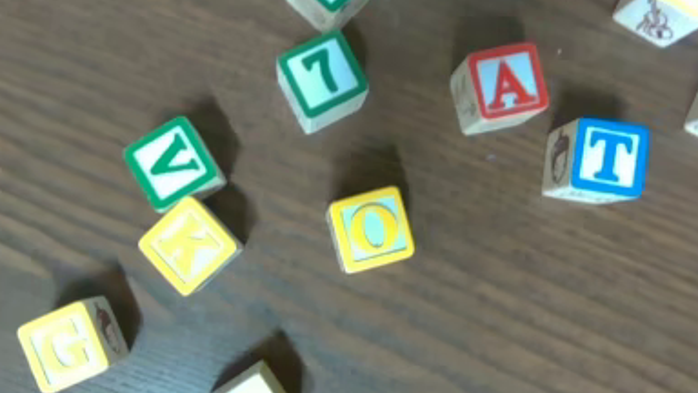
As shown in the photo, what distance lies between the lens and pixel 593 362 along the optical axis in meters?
0.276

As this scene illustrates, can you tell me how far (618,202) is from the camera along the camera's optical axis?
0.935ft

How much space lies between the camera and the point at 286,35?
0.916ft

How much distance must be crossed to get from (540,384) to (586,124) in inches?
4.62

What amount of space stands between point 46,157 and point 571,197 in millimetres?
241

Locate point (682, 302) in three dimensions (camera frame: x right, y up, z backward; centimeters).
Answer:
(15.3, -4.9, -28.3)

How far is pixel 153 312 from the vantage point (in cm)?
26.1

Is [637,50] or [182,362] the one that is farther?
[637,50]

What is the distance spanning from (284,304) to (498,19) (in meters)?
0.167

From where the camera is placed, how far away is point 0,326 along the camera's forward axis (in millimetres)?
254

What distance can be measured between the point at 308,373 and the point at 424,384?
5.3 cm

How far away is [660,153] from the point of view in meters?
0.289

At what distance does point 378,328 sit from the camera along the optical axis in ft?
0.883

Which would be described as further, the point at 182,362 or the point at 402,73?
the point at 402,73

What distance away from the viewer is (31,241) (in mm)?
259

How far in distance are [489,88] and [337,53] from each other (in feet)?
0.213

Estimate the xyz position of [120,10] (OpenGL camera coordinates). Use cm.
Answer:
(-10.8, 8.8, -27.4)

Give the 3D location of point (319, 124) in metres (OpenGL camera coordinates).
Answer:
(-0.014, 0.032, -0.266)

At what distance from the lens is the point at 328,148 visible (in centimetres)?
27.5

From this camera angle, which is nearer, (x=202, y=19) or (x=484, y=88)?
(x=484, y=88)

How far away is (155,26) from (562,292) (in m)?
0.226
